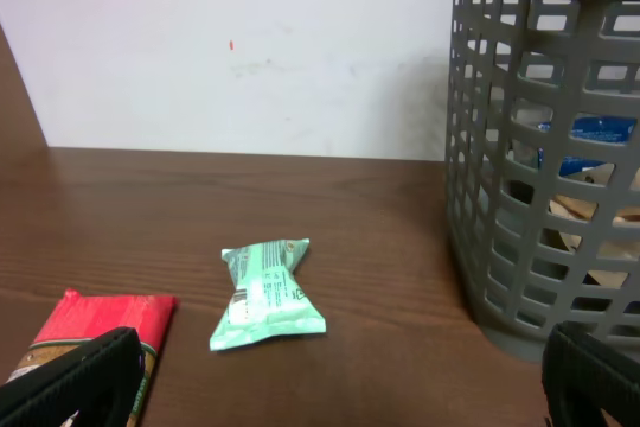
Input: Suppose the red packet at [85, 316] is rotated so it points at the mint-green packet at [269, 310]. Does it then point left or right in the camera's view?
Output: right
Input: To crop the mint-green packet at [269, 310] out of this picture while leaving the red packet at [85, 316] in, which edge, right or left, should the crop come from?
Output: right
